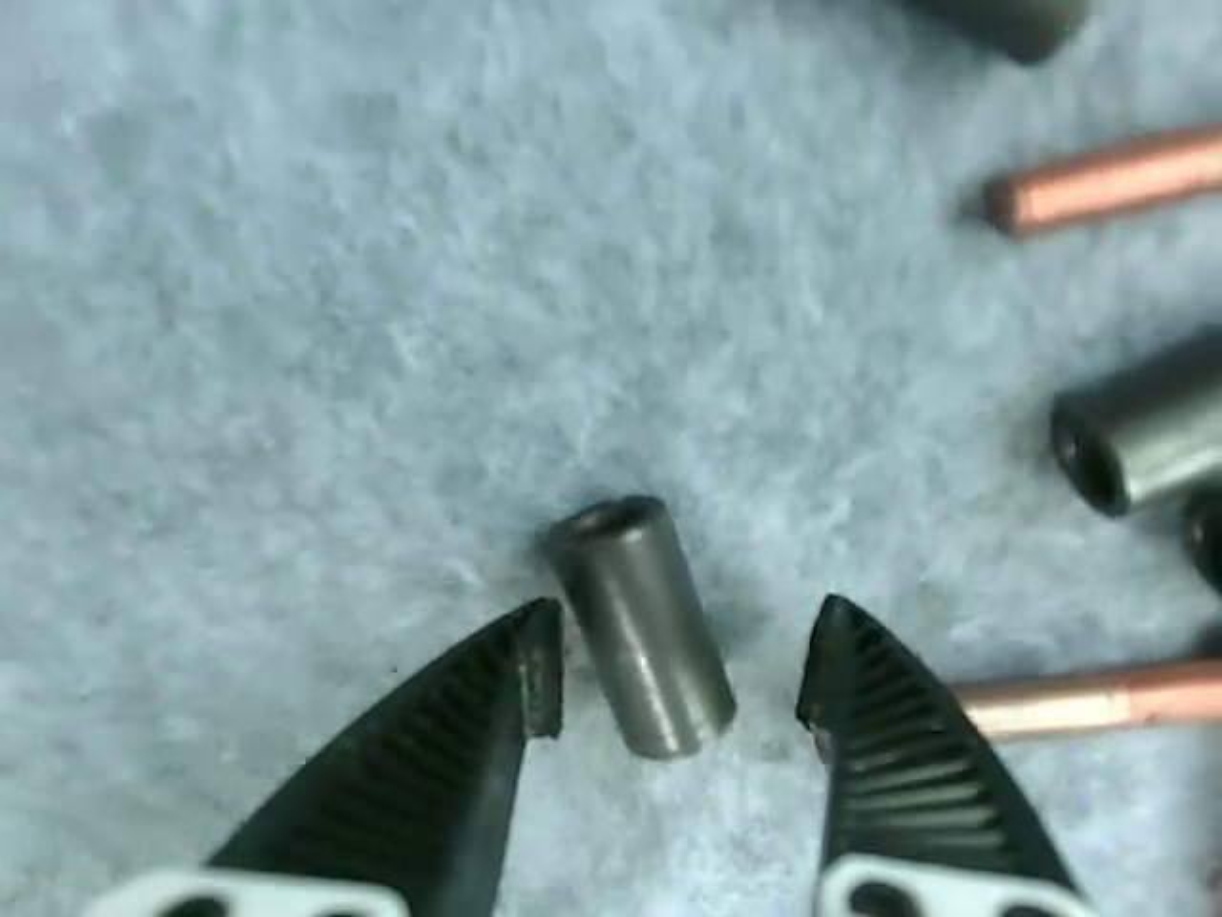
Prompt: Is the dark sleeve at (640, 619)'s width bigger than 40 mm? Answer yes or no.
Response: no

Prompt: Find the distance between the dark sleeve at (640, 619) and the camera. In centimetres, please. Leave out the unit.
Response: 11.8

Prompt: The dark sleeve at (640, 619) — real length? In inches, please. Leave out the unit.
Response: 1.5

